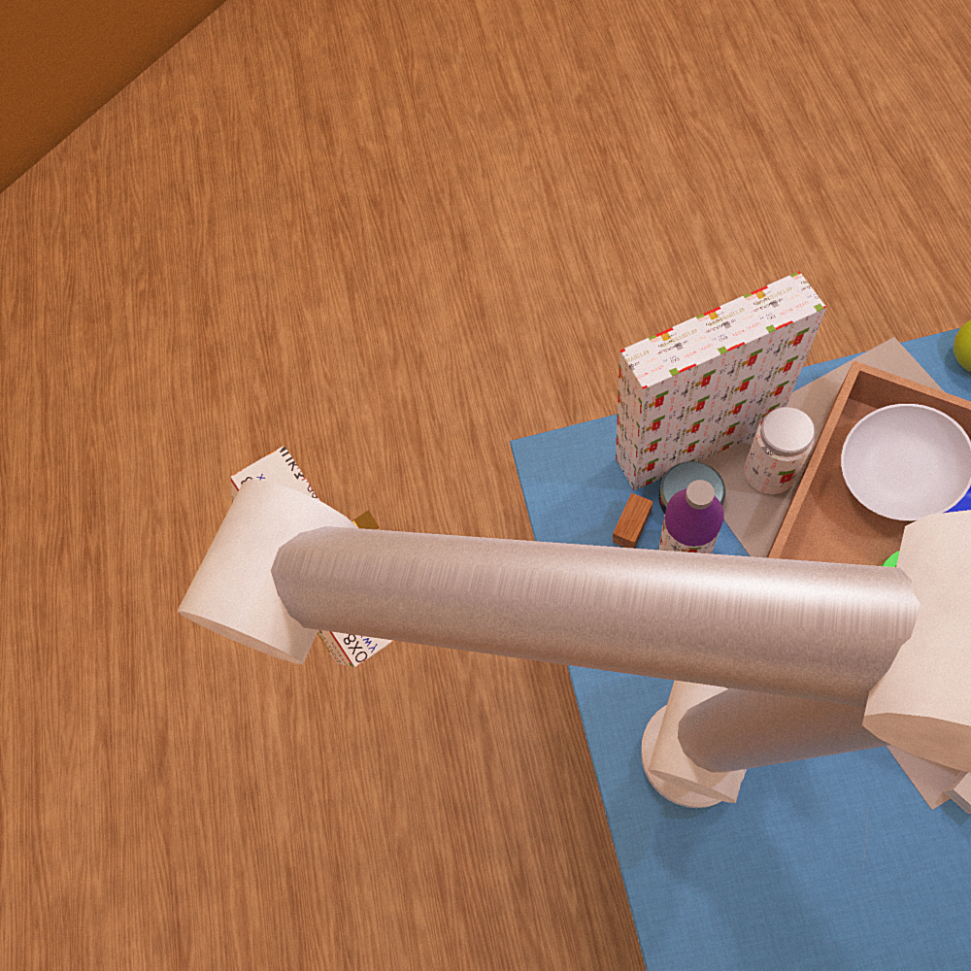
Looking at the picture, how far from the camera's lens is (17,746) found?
6.126 feet

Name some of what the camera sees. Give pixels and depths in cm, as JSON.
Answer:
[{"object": "block", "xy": [632, 521], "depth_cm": 114.3}, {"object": "bowl", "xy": [907, 461], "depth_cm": 111.6}]

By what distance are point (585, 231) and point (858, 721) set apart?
1901 mm

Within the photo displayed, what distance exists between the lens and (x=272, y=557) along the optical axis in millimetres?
578

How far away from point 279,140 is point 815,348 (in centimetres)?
157.9

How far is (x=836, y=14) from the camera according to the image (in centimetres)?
242.3

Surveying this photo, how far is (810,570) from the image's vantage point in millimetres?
440

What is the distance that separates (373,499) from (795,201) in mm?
1291

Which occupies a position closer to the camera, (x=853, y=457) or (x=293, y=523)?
(x=293, y=523)

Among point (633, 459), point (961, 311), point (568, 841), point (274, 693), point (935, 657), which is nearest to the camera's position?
point (935, 657)

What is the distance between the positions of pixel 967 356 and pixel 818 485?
265 mm

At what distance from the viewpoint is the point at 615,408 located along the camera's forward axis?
2.018 meters

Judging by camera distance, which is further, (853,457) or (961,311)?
(961,311)

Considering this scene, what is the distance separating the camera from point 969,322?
1173 mm

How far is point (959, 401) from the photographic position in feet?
3.641

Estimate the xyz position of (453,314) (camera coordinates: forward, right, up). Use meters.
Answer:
(2.177, -0.079, 0.428)

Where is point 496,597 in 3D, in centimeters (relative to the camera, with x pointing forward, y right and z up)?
(49.9, 0.6, -6.4)

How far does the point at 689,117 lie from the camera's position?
2.339m
